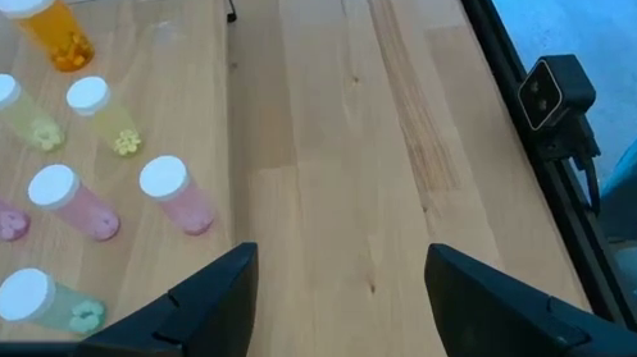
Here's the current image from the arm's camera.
[request] Does the gap between the lens and pixel (139,120) exceed 160 mm? Reply YES or NO.
[reply] YES.
[request] From the camera, how far is pixel (123,123) (millimetres)?
[reply] 301
[request] Which object has the greater depth, pixel (514,229) or pixel (124,278)?
[reply] pixel (514,229)
[request] Is pixel (333,39) located more distant from the camera compared to pixel (608,119)? Reply YES or NO.
[reply] NO.
